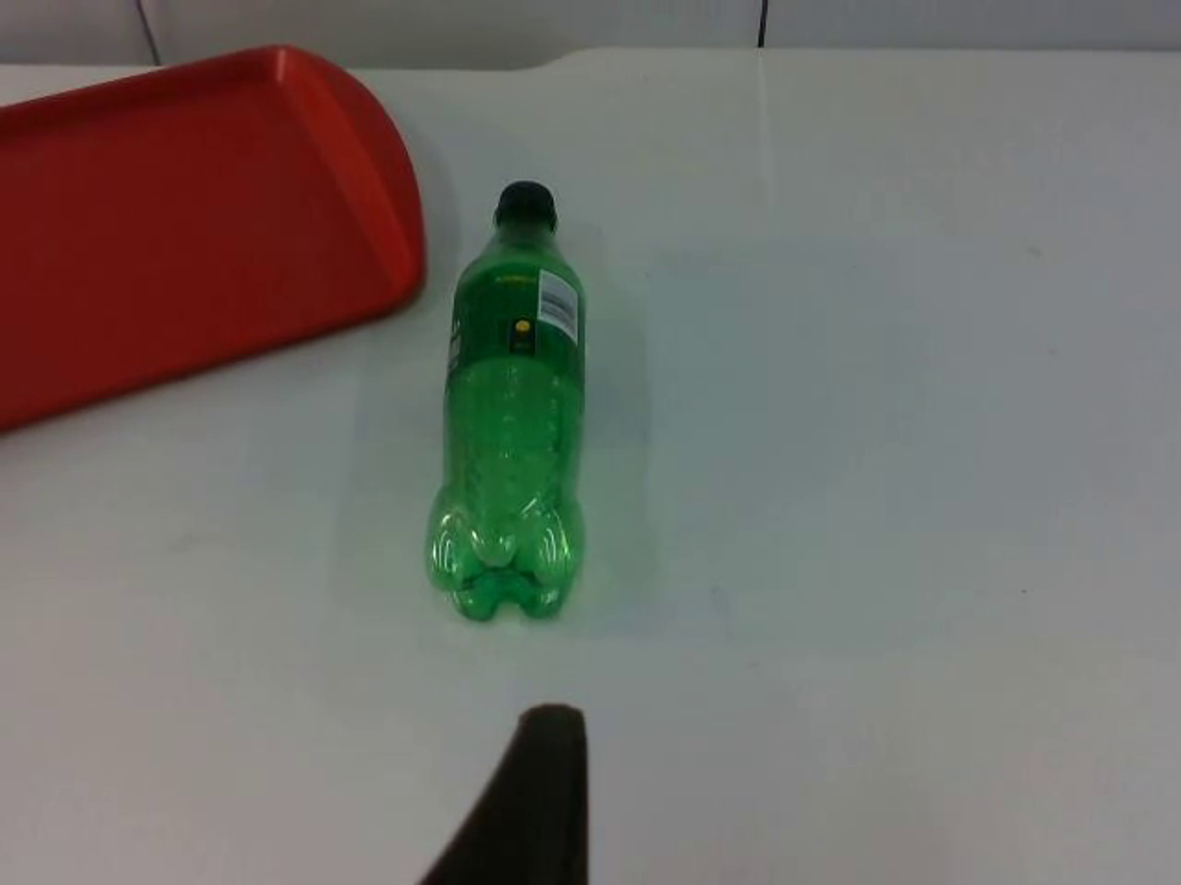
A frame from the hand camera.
deeper of the red tray and the bottle:
the red tray
the bottle - width:
58 mm
